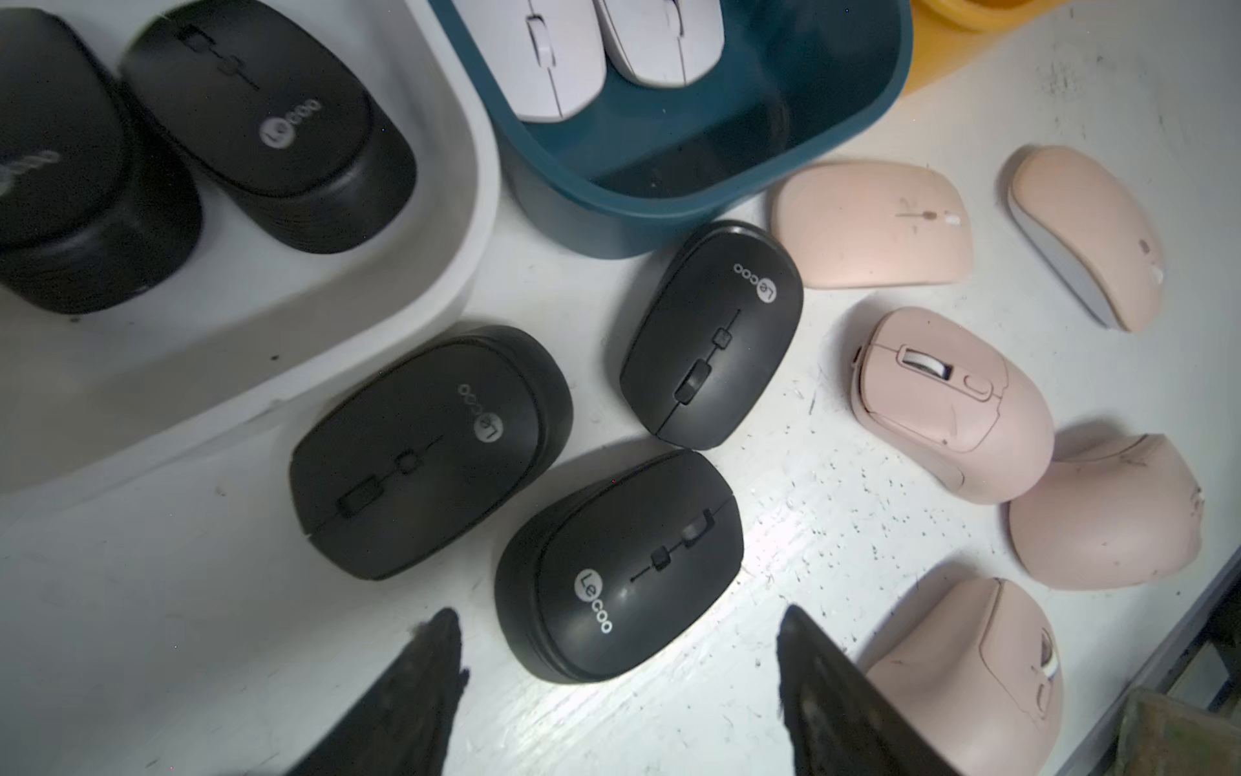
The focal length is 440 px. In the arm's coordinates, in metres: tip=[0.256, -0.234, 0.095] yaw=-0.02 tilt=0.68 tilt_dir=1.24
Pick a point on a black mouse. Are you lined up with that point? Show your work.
Black mouse: at (604, 572)
Where the gripper would land if lowered vertically: (579, 568)
Error right in the image ≈ 0.009 m
Error up in the image ≈ -0.002 m
Image right, in the arm's axes = (cos(yaw), sin(yaw)) = (cos(-0.02), sin(-0.02)) = (1.000, -0.020)
Image up, in the arm's axes = (-sin(yaw), cos(yaw)) = (0.020, 1.000)
Move = error right × image right + error up × image up = 0.009 × (1.000, -0.020) + (-0.002) × (0.020, 1.000) = (0.009, -0.002) m
New position = tip + move = (0.256, -0.234) + (0.009, -0.002) = (0.265, -0.236) m
Length of the move = √(0.009² + (-0.002)²) = 0.009 m
Lined up (within 0.02 m)? 0.009 < 0.02, so yes
